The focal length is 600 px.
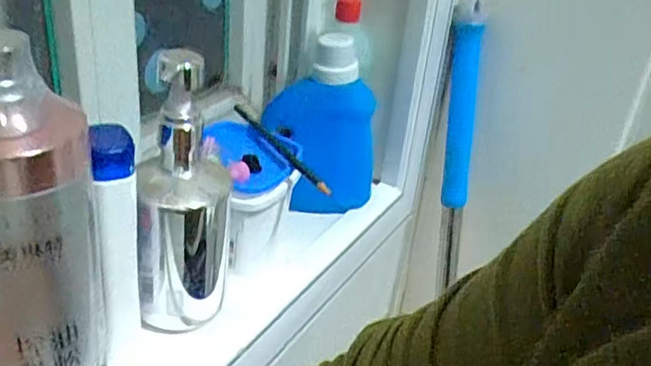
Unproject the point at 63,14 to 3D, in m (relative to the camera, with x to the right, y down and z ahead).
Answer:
(-0.169, -0.109, 0.389)

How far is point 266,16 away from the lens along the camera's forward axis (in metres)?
0.60

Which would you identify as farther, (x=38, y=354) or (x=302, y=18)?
(x=302, y=18)

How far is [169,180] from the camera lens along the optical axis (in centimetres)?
40.1

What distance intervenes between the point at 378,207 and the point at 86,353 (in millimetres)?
373

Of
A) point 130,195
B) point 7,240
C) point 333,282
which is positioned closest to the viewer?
point 7,240

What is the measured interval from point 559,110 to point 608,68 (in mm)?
85

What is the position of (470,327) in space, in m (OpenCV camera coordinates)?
(0.056, 0.055, 0.230)

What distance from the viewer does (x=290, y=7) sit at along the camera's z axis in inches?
22.80

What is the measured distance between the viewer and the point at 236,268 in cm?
51.9

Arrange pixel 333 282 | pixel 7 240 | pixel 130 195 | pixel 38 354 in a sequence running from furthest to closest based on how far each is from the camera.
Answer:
1. pixel 333 282
2. pixel 130 195
3. pixel 38 354
4. pixel 7 240

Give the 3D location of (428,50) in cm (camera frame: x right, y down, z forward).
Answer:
(12.4, -16.0, 73.0)

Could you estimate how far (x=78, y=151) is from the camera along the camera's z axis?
0.31 m

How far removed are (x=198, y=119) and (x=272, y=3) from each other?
0.793 ft

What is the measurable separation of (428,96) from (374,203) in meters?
0.18

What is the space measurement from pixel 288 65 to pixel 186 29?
0.369ft

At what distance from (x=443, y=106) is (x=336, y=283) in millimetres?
321

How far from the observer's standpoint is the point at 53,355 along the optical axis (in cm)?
33.7

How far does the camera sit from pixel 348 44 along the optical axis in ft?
2.08

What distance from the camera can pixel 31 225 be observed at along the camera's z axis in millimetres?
292

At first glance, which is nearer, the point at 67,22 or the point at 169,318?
the point at 67,22

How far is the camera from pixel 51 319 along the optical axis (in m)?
0.32
